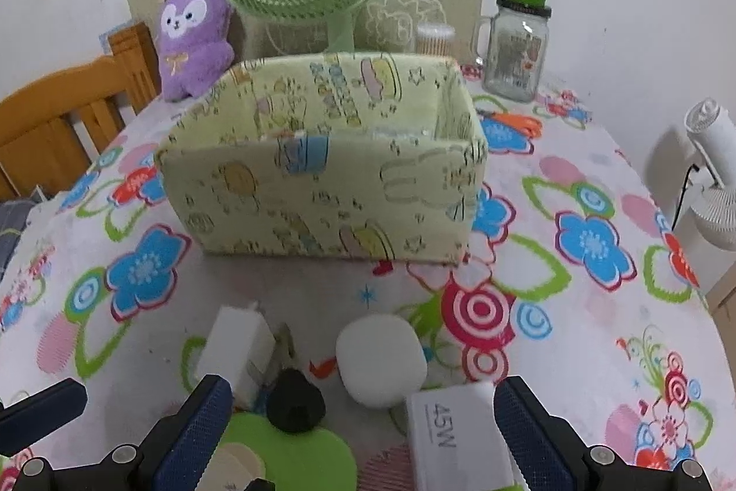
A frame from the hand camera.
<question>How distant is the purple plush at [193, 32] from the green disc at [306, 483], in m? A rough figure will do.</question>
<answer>0.55 m</answer>
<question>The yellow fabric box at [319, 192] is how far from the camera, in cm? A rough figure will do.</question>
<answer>19 cm</answer>
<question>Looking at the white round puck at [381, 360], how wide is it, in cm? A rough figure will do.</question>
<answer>5 cm</answer>
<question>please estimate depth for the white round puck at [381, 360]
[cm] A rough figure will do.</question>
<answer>19 cm</answer>
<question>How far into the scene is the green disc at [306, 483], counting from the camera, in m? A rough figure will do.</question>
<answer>0.16 m</answer>
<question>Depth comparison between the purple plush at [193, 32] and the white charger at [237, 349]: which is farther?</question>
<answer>the purple plush</answer>
